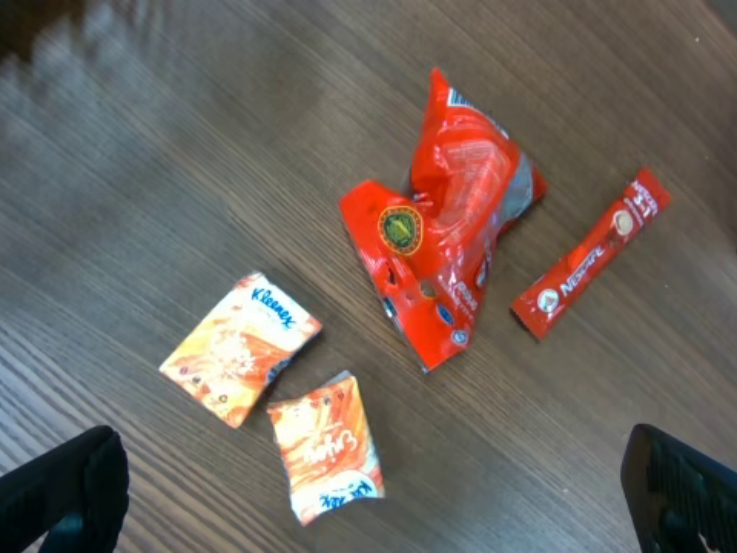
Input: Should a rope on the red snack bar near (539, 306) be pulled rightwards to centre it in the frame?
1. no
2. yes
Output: 1
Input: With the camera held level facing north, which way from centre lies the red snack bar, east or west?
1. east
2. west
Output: 1
